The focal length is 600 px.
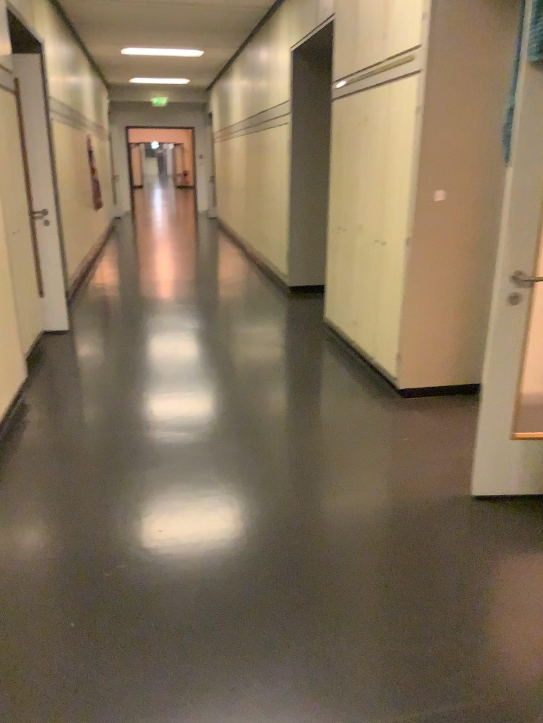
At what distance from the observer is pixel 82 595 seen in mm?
2025

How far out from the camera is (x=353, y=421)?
11.1 ft

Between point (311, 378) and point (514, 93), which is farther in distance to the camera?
point (311, 378)

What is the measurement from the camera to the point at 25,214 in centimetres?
425

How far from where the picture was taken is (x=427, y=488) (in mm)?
2682

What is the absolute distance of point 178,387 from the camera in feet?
12.8

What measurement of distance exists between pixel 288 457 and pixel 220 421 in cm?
58

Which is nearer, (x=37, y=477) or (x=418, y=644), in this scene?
(x=418, y=644)

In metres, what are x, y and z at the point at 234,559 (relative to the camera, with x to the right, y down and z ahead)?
(-0.13, 0.76, 2.22)

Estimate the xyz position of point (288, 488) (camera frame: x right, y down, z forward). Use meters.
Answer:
(0.08, 0.61, 2.69)

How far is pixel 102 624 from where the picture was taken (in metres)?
1.90

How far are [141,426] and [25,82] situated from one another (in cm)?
262

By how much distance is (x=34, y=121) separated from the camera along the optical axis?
4273mm

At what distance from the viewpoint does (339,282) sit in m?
4.78

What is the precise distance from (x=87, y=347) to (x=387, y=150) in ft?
8.63

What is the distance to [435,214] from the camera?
3.39 m

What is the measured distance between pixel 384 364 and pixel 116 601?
2.34 meters

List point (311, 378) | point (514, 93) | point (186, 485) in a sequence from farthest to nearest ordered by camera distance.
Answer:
point (311, 378)
point (186, 485)
point (514, 93)

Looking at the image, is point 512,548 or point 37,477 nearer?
point 512,548

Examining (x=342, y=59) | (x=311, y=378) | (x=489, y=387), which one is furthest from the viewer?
(x=342, y=59)

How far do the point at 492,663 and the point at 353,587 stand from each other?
1.60 ft

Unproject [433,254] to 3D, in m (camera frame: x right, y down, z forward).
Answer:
(0.94, -0.57, 3.47)

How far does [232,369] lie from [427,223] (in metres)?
1.64
